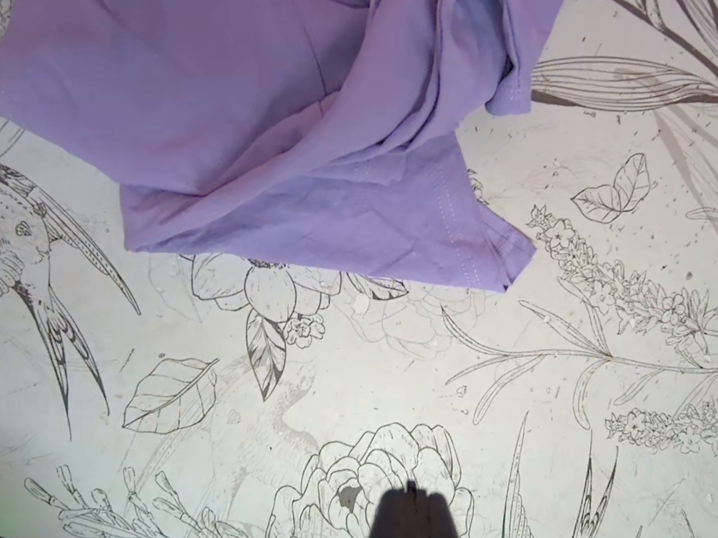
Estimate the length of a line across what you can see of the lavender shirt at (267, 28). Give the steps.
Real size ~ 27.2 cm
Edges: (15, 1), (537, 58)
Size in pixels = sqrt((537 - 15)**2 + (58 - 1)**2) = 525 px
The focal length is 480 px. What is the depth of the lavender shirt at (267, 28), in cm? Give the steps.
Distance = focal length * real size / size in pixels = 480 * 27.2 / 525 = 24.9 cm
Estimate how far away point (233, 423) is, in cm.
28.6
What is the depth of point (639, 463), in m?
0.355
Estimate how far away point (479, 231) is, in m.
0.311
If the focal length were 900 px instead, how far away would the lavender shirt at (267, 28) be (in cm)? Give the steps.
Distance = focal length * real size / size in pixels = 900 * 27.2 / 525 = 46.6 cm
